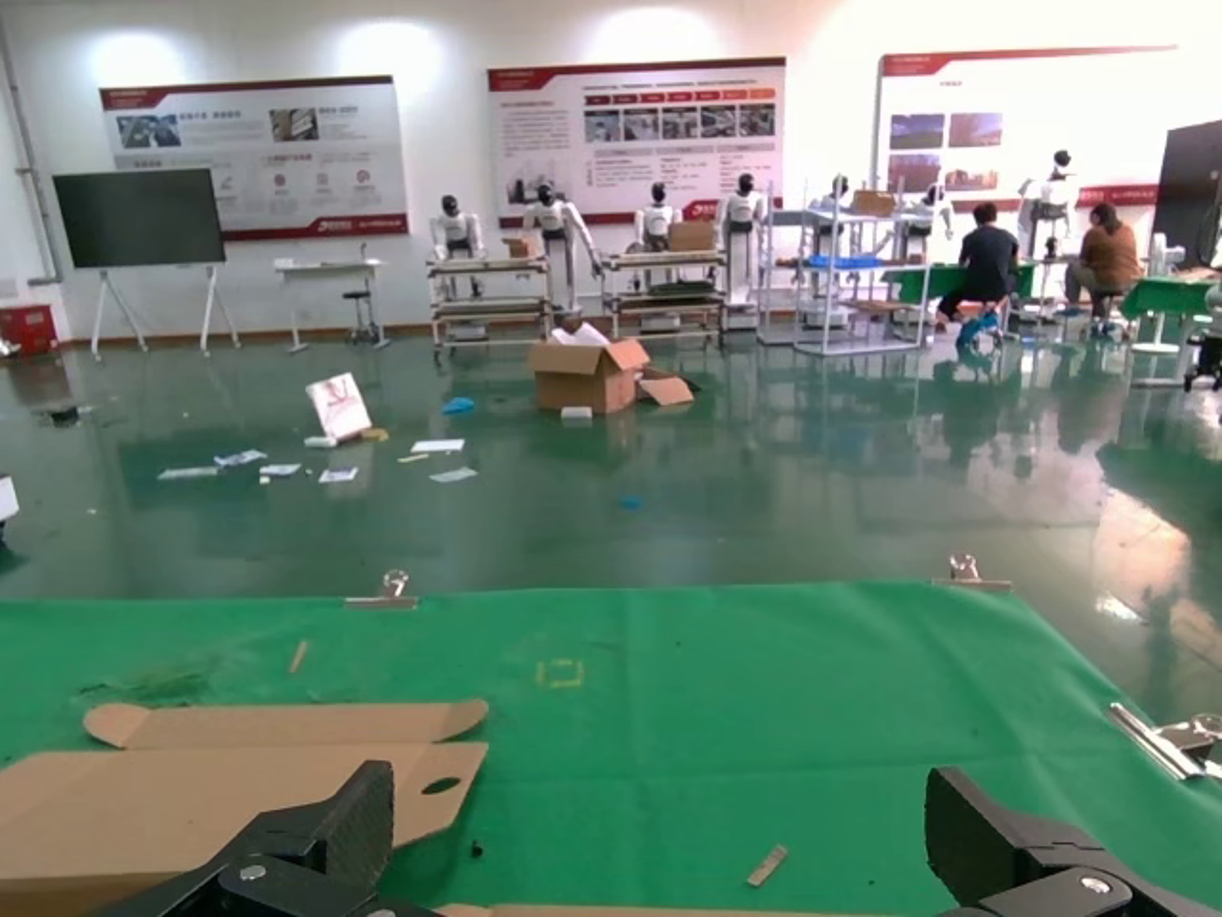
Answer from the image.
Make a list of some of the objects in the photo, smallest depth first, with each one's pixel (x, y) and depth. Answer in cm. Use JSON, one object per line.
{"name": "open cardboard box", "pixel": [81, 833], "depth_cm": 42.3}
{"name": "open cardboard box", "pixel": [610, 379], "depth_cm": 429.8}
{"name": "wall poster board", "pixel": [982, 125], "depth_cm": 584.2}
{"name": "white humanoid robot", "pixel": [1053, 201], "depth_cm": 594.2}
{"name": "black television screen", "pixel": [157, 216], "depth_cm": 603.9}
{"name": "wall poster board", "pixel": [602, 134], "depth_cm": 604.8}
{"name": "wall poster board", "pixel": [321, 157], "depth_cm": 607.0}
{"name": "white humanoid robot", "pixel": [741, 214], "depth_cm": 620.8}
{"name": "red plastic crate", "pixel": [31, 327], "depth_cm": 623.0}
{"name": "white humanoid robot", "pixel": [457, 234], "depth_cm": 624.2}
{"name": "white humanoid robot", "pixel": [560, 224], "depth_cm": 624.9}
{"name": "white desk", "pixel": [365, 268], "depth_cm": 629.1}

